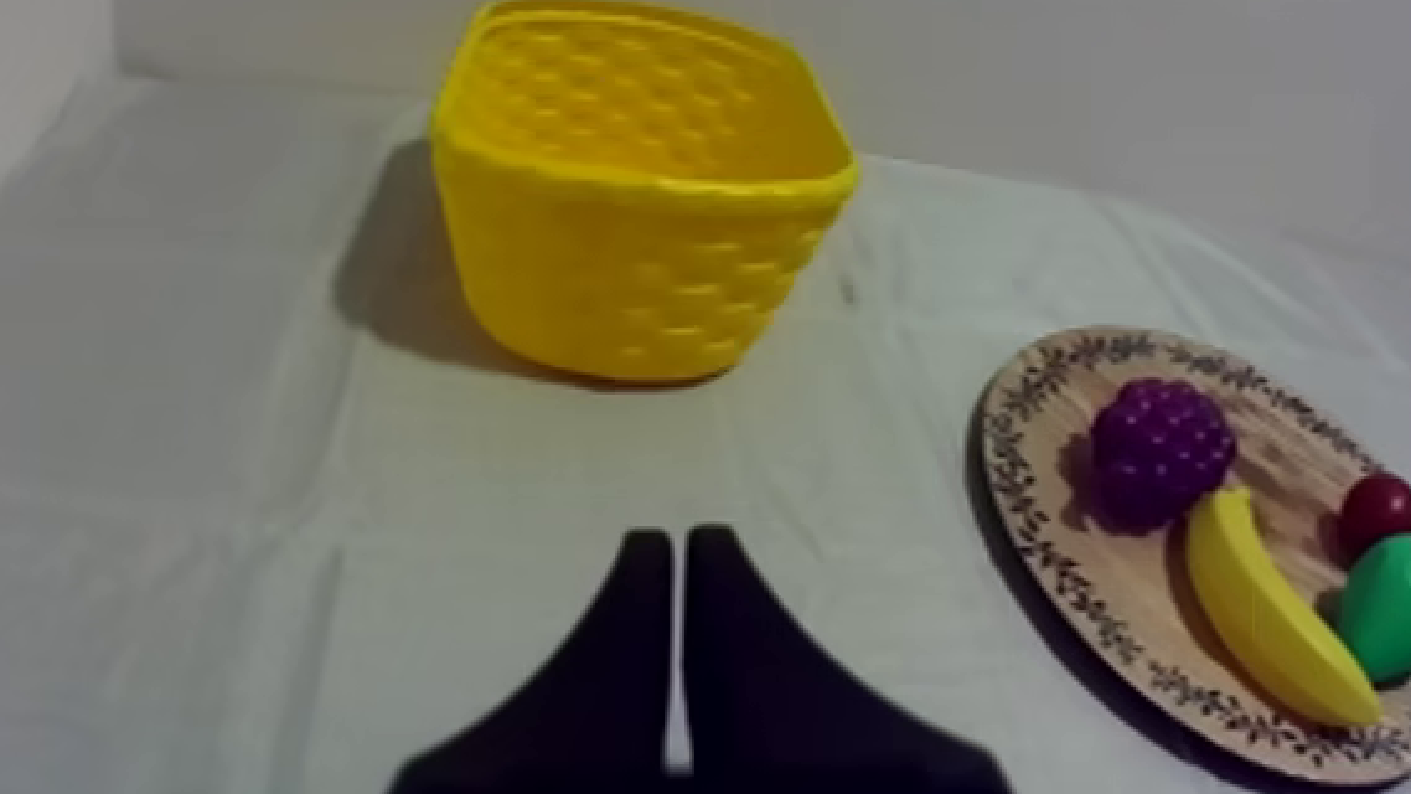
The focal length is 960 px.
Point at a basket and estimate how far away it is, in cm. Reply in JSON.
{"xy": [641, 187], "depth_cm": 37.5}
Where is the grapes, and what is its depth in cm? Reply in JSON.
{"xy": [1161, 447], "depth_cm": 40.4}
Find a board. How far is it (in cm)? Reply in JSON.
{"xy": [1047, 562], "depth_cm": 38.7}
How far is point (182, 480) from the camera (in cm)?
35.6
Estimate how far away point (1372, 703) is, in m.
0.31
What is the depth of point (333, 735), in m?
0.28
